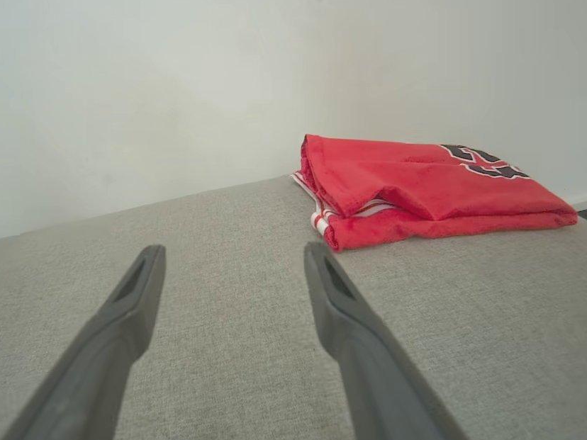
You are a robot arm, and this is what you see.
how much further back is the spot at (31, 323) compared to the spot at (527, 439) approx. 6.7 cm
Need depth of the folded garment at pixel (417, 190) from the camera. approx. 31.3 cm
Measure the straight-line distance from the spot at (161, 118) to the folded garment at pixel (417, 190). approx. 40.8 cm
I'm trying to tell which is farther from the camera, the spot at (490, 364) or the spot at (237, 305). the spot at (237, 305)
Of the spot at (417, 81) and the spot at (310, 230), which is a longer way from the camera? the spot at (417, 81)
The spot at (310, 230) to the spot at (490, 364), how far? approx. 16.5 cm
